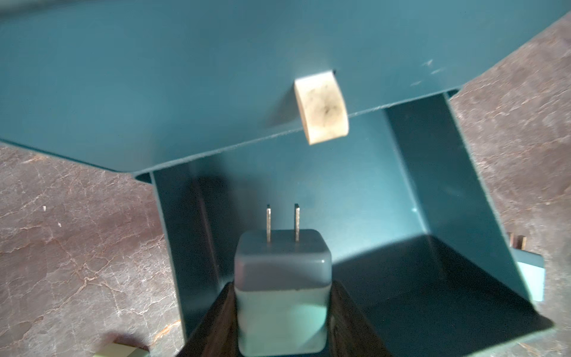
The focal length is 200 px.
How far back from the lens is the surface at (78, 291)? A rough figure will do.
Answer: 9 inches from the camera.
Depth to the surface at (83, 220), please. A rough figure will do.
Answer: Estimated at 10 inches.
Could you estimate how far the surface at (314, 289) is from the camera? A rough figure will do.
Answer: Around 3 inches.
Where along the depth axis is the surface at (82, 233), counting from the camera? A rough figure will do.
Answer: Depth: 10 inches.
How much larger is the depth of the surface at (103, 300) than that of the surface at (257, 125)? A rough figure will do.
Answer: The surface at (103, 300) is farther by 5 inches.
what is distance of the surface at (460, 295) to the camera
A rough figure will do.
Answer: The surface at (460, 295) sits about 5 inches away.
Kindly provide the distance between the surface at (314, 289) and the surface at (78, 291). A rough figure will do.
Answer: Best guess: 12 inches.
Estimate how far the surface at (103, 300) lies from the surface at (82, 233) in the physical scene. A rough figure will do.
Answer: I'd say 3 inches.
